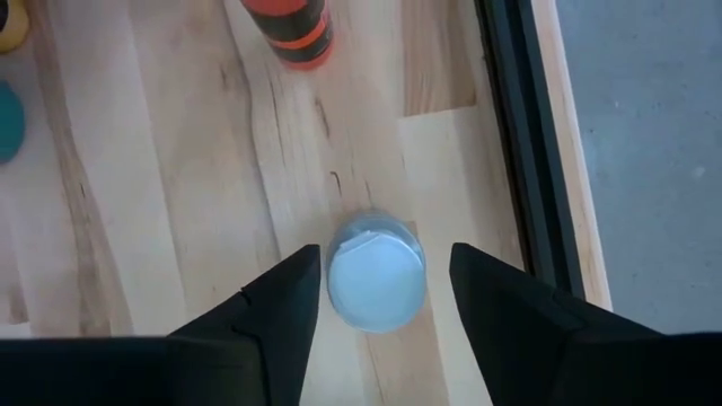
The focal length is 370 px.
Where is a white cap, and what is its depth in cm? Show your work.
Pixel: (376, 282)
Edges: (327, 272), (425, 272)
Size in pixels = 425 − 327 = 98 px
Physical size ≈ 2.6 cm
Distance from the camera = focal length × physical size ÷ size in pixels = 370 × 2.6 ÷ 98 = 9.8 cm
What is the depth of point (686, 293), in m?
1.022
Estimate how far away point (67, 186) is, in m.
0.200
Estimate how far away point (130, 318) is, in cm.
20.0
